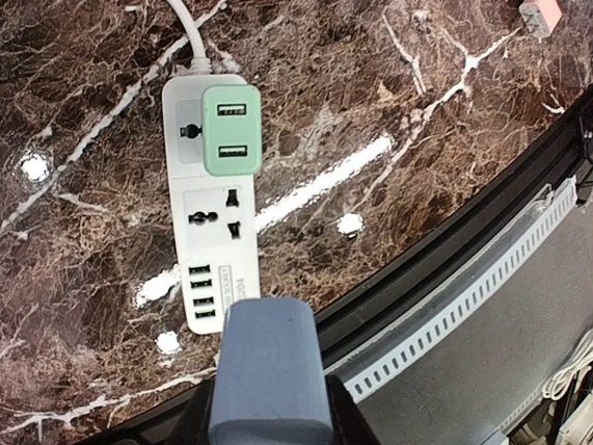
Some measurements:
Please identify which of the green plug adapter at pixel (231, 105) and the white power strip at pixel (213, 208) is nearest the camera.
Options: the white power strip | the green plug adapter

the green plug adapter

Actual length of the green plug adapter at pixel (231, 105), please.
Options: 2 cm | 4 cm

4 cm

